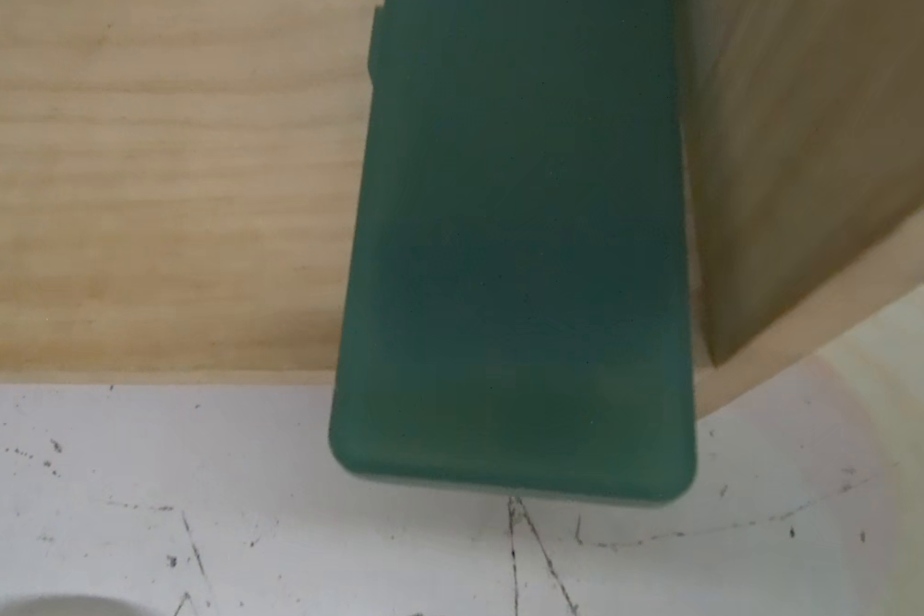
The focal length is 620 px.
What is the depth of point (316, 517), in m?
0.203
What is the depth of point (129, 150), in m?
0.173
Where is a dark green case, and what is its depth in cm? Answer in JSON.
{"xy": [516, 329], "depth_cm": 12.4}
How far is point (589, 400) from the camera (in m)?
0.118
